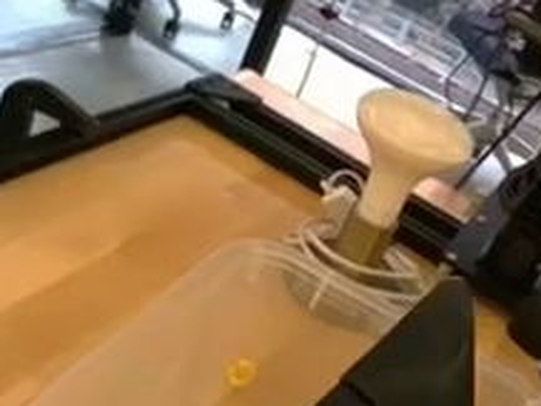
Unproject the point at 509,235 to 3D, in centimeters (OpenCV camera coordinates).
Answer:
(22.9, 3.2, 74.9)

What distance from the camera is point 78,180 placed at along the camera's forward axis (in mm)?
682

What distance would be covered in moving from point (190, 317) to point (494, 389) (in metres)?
0.154

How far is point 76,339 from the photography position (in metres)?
0.535

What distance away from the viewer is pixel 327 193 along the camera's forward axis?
0.722 metres

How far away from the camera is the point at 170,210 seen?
2.263 feet

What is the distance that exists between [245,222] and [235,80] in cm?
27.0

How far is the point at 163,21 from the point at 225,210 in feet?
9.437

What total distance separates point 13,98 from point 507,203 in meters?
0.445

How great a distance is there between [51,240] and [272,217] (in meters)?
0.201

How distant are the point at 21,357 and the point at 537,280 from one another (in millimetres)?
466

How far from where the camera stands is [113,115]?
776mm

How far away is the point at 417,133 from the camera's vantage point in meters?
0.616

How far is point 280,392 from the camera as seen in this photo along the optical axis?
55.1 cm

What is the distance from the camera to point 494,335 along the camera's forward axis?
0.705 m

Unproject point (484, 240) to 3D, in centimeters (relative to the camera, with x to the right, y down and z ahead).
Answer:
(21.8, 3.9, 80.0)

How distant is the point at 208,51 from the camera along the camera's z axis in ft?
11.142

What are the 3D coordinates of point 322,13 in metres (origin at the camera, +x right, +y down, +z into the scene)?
(0.227, -0.795, 3.406)
